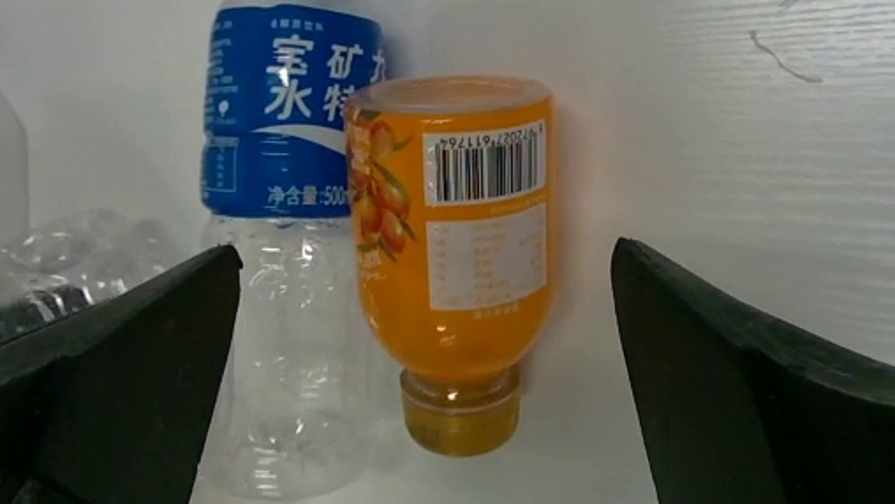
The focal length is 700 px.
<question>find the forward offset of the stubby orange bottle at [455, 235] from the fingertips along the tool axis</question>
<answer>Around 1 in to go.</answer>
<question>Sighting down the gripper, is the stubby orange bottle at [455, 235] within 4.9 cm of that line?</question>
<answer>yes</answer>
